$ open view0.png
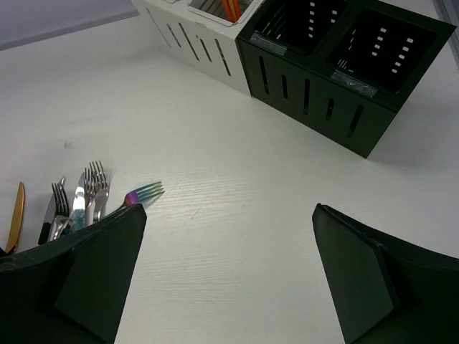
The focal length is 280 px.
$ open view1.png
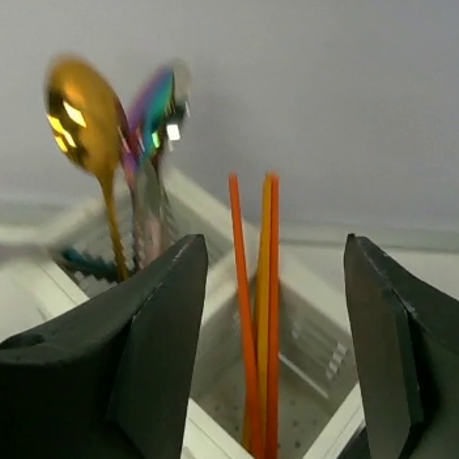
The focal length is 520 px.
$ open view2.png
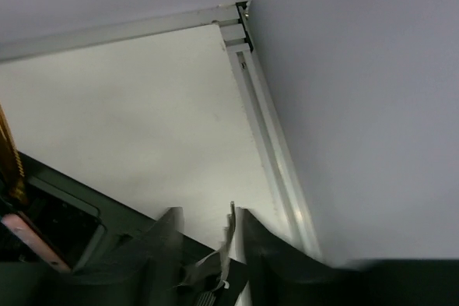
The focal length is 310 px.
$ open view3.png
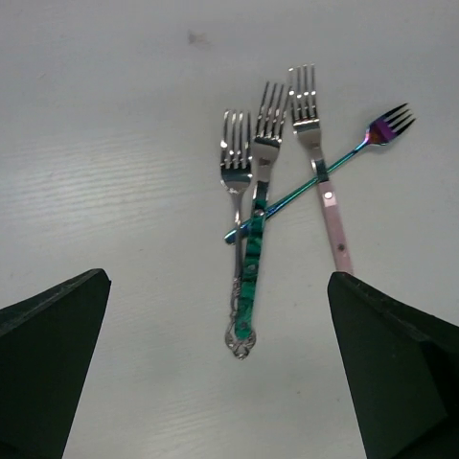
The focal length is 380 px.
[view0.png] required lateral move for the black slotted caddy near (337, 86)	Right.
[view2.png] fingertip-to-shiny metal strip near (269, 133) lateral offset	7 cm to the right.
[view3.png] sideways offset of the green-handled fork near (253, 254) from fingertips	2 cm to the right.
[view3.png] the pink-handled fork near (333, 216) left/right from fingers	9 cm to the right.
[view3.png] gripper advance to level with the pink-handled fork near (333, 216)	14 cm.
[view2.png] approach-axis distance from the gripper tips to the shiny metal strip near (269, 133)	20 cm.
